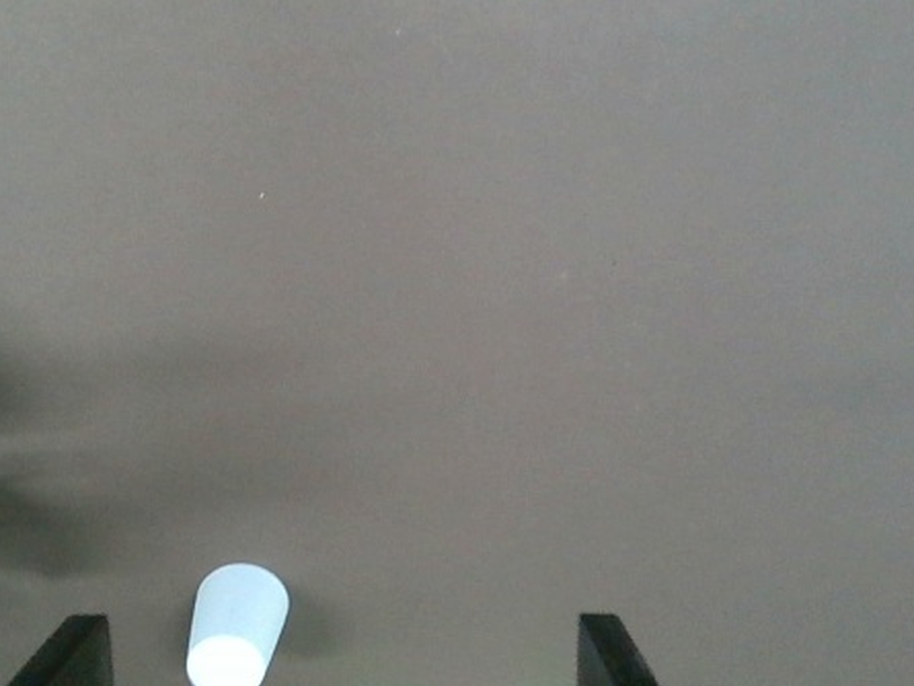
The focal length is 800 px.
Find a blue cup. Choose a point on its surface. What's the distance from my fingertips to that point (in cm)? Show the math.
Where the fingertips would meet: at (328, 651), depth ≈ 16.4 cm
Blue cup: at (235, 629), depth ≈ 58.1 cm
Forward = object depth - fingertip depth = 58.1 - 16.4 = 41.7 cm
Right of the fingertips ≈ -9.6 cm
Down from the fingertips ≈ 13.6 cm
Total distance = √(forward² + right² + down²) = √(41.7² + (-9.6)² + 13.6²) = 44.9 cm
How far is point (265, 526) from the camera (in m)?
0.637
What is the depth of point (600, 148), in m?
0.548
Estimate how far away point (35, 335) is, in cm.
58.0
